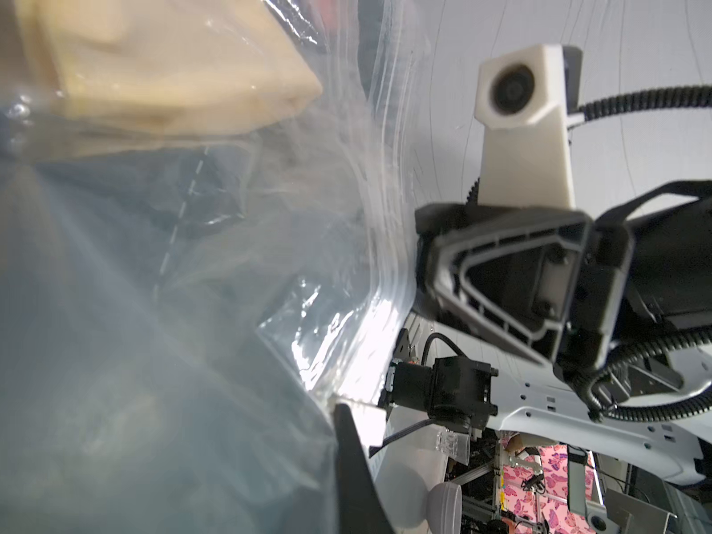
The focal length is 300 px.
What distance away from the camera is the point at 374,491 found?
0.214 feet

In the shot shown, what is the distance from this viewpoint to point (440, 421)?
1.385ft

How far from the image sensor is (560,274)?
0.14 metres

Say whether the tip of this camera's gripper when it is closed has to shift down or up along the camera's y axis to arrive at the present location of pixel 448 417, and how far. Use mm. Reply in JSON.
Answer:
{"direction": "down", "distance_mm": 140}

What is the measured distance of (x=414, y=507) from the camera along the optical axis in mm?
610

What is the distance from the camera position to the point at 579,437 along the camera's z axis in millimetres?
385

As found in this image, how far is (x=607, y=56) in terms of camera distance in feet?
1.59

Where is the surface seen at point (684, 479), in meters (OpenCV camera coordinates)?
(0.333, 0.203, 0.337)

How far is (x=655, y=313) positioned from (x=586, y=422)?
28.9 cm

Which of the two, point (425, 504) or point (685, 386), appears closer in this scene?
point (685, 386)

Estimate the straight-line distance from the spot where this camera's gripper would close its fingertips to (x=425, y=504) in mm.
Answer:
751

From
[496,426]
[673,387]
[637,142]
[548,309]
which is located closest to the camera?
[548,309]

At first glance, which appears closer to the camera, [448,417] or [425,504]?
[448,417]

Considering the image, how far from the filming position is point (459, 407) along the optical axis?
403 millimetres

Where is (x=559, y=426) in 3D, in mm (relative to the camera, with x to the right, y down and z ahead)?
(246, 181, 388)

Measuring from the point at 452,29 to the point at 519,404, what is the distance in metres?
0.57

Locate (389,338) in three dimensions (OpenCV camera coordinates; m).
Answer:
(0.015, 0.030, 0.139)

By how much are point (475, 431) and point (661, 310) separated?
319 mm

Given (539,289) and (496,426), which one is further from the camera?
(496,426)

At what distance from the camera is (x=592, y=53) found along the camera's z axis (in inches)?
19.31

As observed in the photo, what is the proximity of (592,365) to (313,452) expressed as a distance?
0.13m

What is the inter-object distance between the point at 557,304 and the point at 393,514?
0.52 meters

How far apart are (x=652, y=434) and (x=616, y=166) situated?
15.29 inches

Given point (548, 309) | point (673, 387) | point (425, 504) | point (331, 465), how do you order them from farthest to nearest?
point (425, 504), point (673, 387), point (548, 309), point (331, 465)

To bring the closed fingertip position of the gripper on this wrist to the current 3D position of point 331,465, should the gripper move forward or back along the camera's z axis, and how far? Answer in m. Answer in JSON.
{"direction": "back", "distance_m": 0.025}

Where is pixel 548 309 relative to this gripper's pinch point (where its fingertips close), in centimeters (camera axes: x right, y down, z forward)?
(9.0, -3.2, 4.0)

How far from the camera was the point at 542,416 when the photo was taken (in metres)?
0.39
